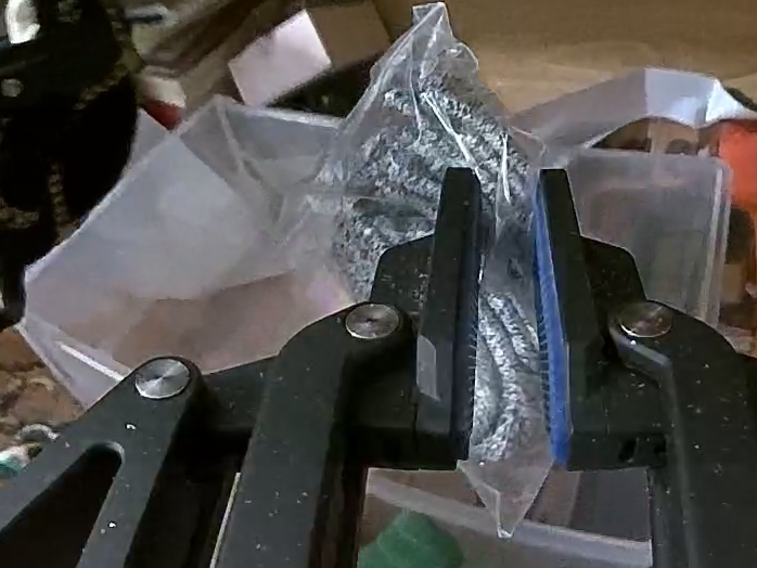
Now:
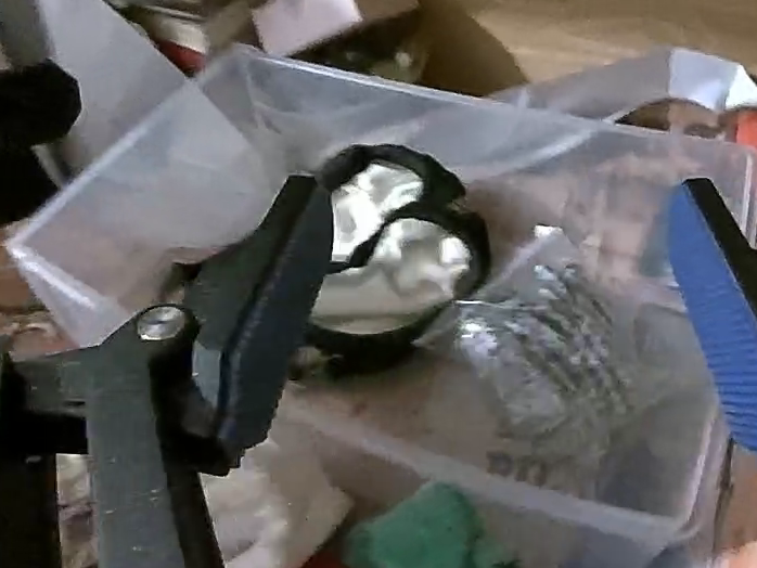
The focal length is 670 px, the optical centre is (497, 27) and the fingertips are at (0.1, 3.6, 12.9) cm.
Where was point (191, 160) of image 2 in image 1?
[179, 212]
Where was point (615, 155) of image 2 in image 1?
[596, 180]
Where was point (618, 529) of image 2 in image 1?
[597, 554]
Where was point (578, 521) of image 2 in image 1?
[555, 548]
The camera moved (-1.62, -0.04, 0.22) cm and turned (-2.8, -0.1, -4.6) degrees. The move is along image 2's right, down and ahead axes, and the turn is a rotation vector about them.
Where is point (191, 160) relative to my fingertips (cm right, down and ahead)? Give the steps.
Match in image 1: (179, 212)
Lens distortion: too large to triangulate
Depth ≈ 29.2 cm
Right of the camera ≈ -14.6 cm
Down from the camera ≈ 6.4 cm
From the fingertips = (right, down, depth) - fingertips = (-14.6, 6.4, 29.2) - (0.1, 3.6, 12.9) = (-14.7, 2.8, 16.3) cm
Is that point where the fingertips would close? no
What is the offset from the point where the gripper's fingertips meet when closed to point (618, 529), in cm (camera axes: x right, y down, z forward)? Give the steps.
Match in image 1: (597, 554)
Lens distortion: too large to triangulate
Depth ≈ 12.6 cm
Right of the camera ≈ 2.9 cm
Down from the camera ≈ 12.1 cm
From the fingertips = (right, down, depth) - fingertips = (2.9, 12.1, 12.6) - (0.1, 3.6, 12.9) = (2.8, 8.5, -0.3) cm
Is that point where the fingertips would close? no
